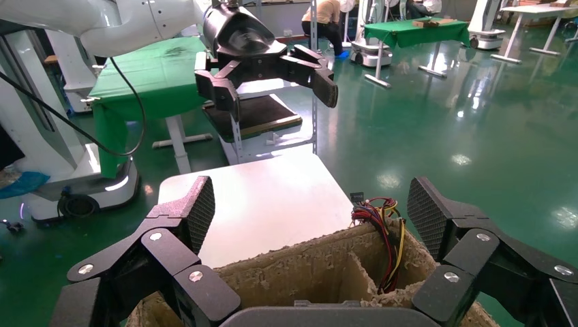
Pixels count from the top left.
Find the distance between the point at (105, 99) and the camera.
1. 1.26 m
2. 0.53 m
3. 0.82 m

1

From this vantage point, how far off is the point at (513, 206)?
1. 3.62 m
2. 0.99 m
3. 1.89 m
4. 0.52 m

3

Where along the depth axis is the point at (410, 236), counting from the camera?
1. 0.31 m
2. 0.69 m
3. 0.21 m
4. 0.46 m

4

Depth reading at the point at (508, 97)?
1. 9.25 m
2. 3.41 m
3. 15.24 m
4. 5.62 m

2

Need the farther of the point at (469, 78) and the point at (374, 141) from the camera.
1. the point at (469, 78)
2. the point at (374, 141)

1

For this image, determine the depth of the point at (263, 150).
1. 1.12 m
2. 1.73 m

2

I need the actual distance from the point at (263, 150) to the point at (508, 97), not the on-screen one.
1. 1.31 m
2. 2.06 m
3. 3.23 m
4. 0.83 m

3

